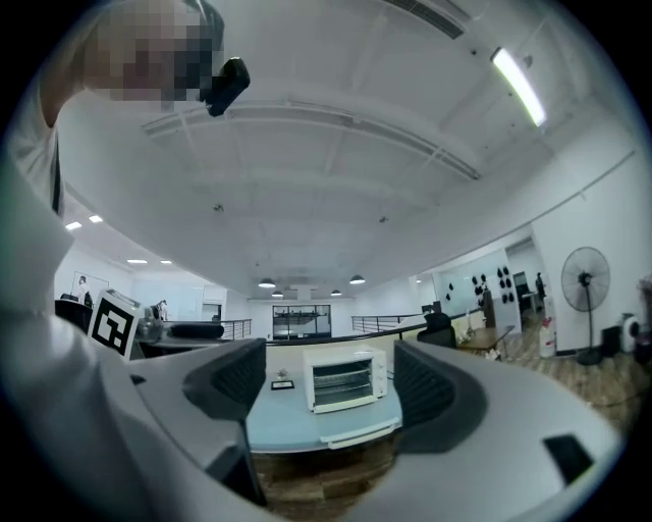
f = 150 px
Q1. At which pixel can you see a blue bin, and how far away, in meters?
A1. No blue bin in this image.

Q2. Work out how far the spot at <330, 232> is from the spot at <313, 345>. (in meters)
A2. 3.36 m.

Q3. Give the 3D distance separating the spot at <254, 171> and the spot at <277, 207>. (in meters)
A3. 0.98 m.

Q4. Tell me by how much the spot at <448, 201> is farther from the camera than the oven located at <346, 380>. (in meters)
A4. 1.99 m.

